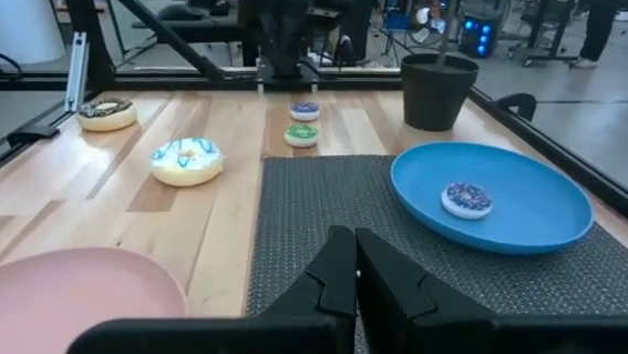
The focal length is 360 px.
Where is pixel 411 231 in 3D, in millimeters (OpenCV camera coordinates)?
(97, 54, 360)

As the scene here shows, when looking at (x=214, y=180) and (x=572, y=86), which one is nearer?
(x=214, y=180)

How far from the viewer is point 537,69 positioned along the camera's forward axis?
3.904m

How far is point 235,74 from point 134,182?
0.413 m

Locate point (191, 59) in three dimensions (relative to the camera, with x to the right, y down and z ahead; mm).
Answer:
(-240, -229, 712)

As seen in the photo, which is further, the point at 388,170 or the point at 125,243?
the point at 388,170

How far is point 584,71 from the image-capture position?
3.889m

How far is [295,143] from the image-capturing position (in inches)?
20.30

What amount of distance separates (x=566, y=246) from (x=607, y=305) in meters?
0.053

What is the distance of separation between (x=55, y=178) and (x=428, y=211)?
1.414 ft

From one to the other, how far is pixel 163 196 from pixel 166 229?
0.060m

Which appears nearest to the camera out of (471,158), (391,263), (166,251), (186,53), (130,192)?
(391,263)

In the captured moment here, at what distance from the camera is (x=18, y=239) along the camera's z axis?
0.337 metres

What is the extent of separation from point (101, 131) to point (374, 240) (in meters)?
0.574

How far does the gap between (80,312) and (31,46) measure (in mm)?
3668

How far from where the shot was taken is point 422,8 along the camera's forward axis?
11.202 ft

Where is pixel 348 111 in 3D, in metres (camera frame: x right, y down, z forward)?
(0.062, -0.117, 0.654)

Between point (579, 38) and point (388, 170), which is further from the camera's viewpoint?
point (579, 38)

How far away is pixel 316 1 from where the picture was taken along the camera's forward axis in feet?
1.375

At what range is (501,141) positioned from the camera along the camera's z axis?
0.562 metres

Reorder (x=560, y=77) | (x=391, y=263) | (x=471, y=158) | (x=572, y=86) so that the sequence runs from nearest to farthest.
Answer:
(x=391, y=263)
(x=471, y=158)
(x=572, y=86)
(x=560, y=77)

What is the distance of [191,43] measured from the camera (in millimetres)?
1149

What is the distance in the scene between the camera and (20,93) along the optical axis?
28.20 inches
